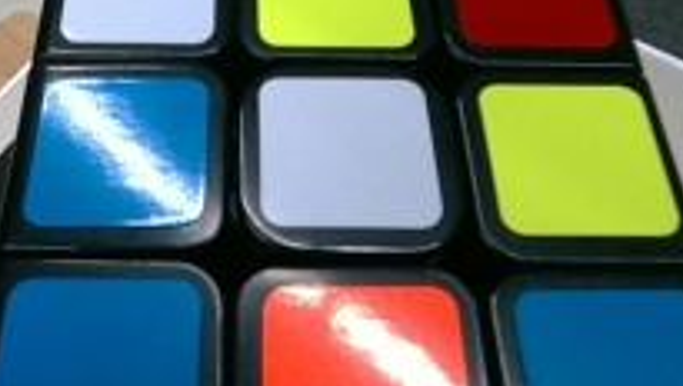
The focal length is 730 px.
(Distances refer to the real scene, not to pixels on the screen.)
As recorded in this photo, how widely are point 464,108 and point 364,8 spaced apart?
1.3 cm

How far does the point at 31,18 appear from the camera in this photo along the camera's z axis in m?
0.359

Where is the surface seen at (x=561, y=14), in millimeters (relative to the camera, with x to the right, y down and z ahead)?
(19, -16, 67)

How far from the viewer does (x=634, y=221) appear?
0.058 meters

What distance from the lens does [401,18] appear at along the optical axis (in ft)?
0.214

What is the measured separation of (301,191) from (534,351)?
20mm

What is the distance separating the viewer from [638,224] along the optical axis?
0.191ft

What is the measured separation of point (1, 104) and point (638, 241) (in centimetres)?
22.8

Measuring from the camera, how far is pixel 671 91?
0.578 feet

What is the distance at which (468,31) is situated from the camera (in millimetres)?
65

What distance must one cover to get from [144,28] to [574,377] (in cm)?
4.3

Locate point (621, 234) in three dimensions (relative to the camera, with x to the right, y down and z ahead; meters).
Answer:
(0.020, 0.003, 0.057)

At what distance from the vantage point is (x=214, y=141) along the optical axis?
5.8 cm

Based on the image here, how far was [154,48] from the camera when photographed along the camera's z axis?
2.38 inches

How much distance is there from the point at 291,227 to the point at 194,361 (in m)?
0.012

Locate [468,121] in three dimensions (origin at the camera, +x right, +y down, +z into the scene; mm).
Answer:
(10, -6, 61)

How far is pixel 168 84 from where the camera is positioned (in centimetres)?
5.9
